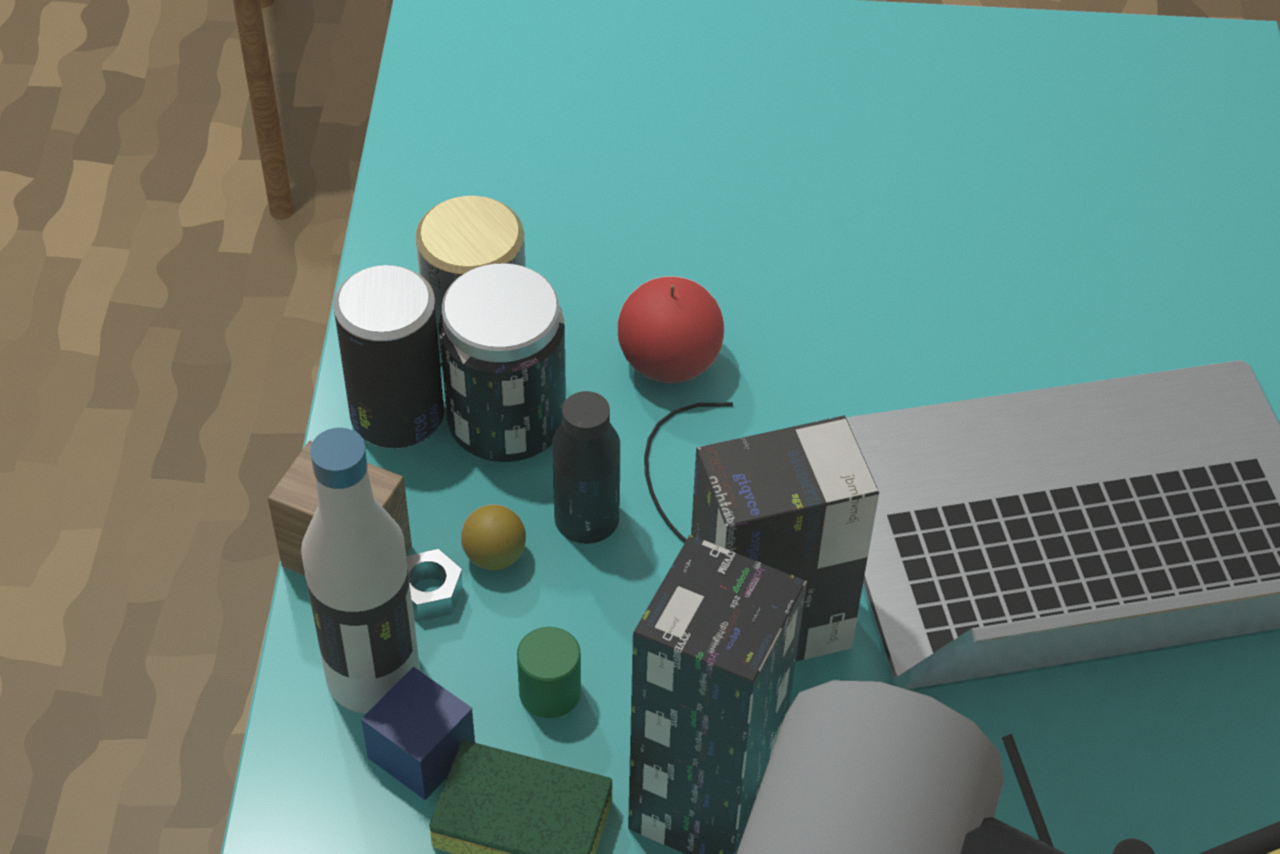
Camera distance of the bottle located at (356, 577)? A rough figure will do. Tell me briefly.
The bottle located at (356, 577) is at a depth of 1.2 m.

